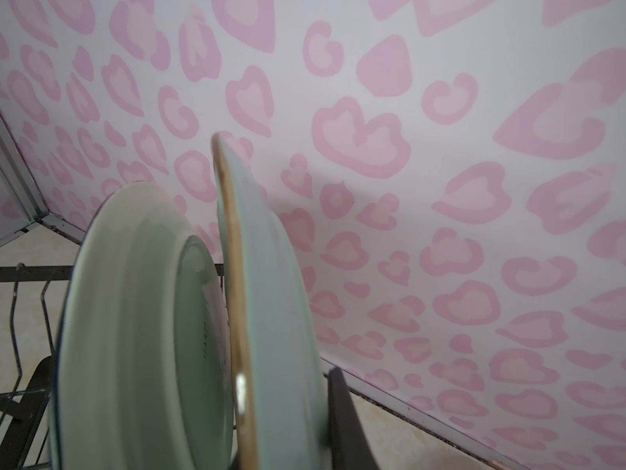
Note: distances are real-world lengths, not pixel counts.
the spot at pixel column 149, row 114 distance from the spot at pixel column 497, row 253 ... 441 millimeters.
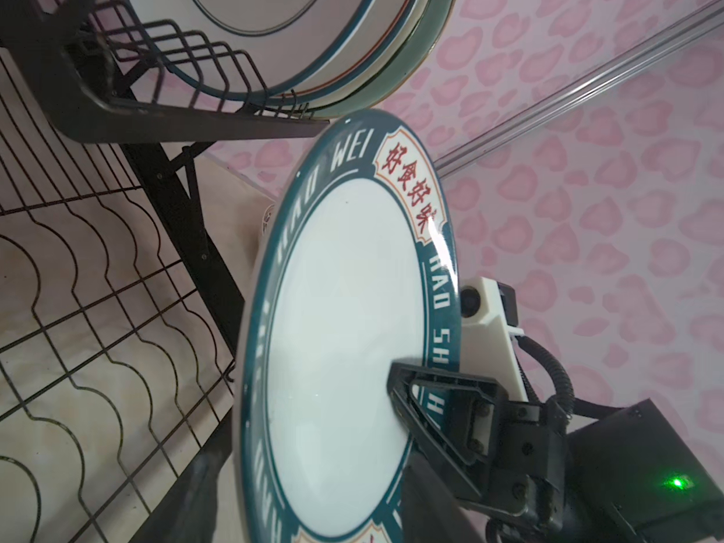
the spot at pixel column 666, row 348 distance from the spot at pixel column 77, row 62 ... 820 millimeters.
